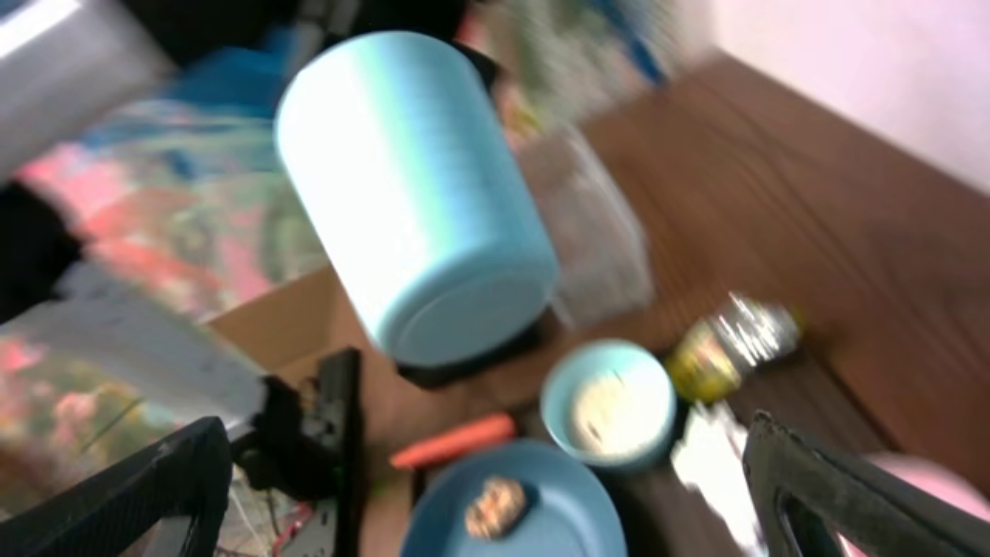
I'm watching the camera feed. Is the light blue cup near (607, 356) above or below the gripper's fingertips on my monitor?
above
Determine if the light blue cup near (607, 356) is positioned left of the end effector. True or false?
false
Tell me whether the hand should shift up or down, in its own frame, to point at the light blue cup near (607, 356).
down
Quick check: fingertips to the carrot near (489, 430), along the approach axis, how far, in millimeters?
329 millimeters
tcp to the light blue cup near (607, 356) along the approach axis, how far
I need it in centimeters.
35.3 centimeters
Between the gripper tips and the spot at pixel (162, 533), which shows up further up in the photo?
the gripper tips
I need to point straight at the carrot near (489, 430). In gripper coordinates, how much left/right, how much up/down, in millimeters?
3 millimeters to the left / 285 millimeters down
